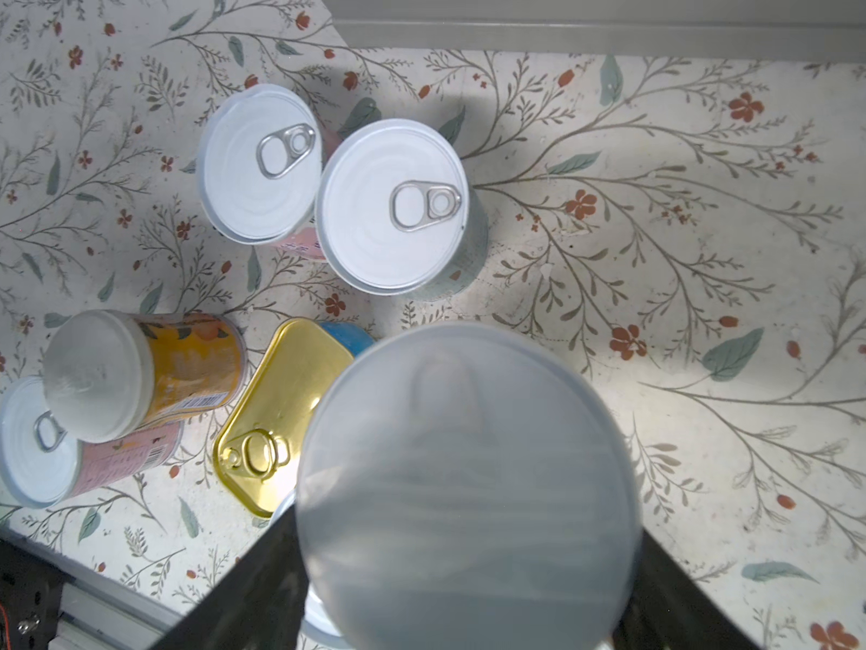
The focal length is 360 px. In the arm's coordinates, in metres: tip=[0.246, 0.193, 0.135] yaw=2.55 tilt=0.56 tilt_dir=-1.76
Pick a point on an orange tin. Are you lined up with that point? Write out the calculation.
Orange tin: at (144, 377)
Where the gripper would land: (454, 525)
Error right in the image ≈ -0.178 m
Error up in the image ≈ 0.026 m
Image right, in the arm's axes = (cos(yaw), sin(yaw)) = (cos(2.55), sin(2.55)) = (-0.830, 0.558)
Image up, in the arm's axes = (-sin(yaw), cos(yaw)) = (-0.558, -0.830)
Move = error right × image right + error up × image up = -0.178 × (-0.830, 0.558) + 0.026 × (-0.558, -0.830) = (0.133, -0.121) m
New position = tip + move = (0.246, 0.193) + (0.133, -0.121) = (0.379, 0.072) m
Length of the move = √(0.133² + (-0.121)²) = 0.180 m
Lined up (within 0.02 m)? 0.180 ≥ 0.02, so no
